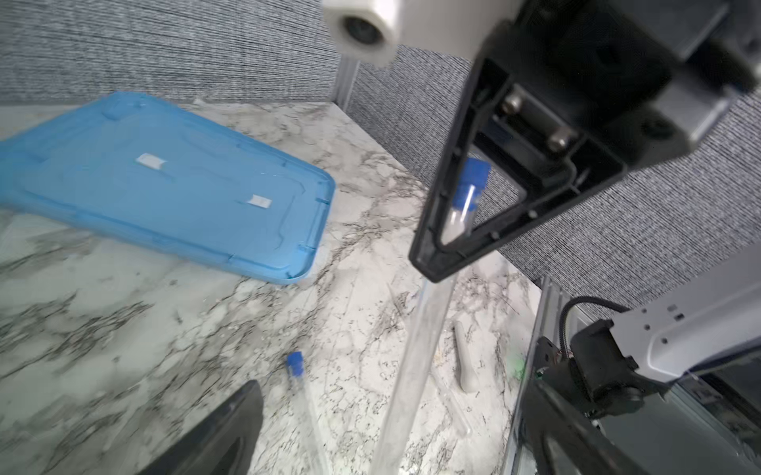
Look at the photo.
- To widen the gap between the blue lid at 128,169 and the tube at 463,203 by moving only the blue lid at 128,169, should it be shoved right or left in the image?
- left
- Suppose a depth-based mist overlay is applied to the picture. Which of the blue lid at 128,169 or the tube at 463,203 would be hidden more by the mist?
- the blue lid
- If a rail moved the gripper sideways until it reached the blue lid at 128,169, would it carry the gripper right or left in the camera image?
- left
- In a depth map coloured red for near and blue for far, would the blue lid at 128,169 be redder than the tube at 463,203?
- no
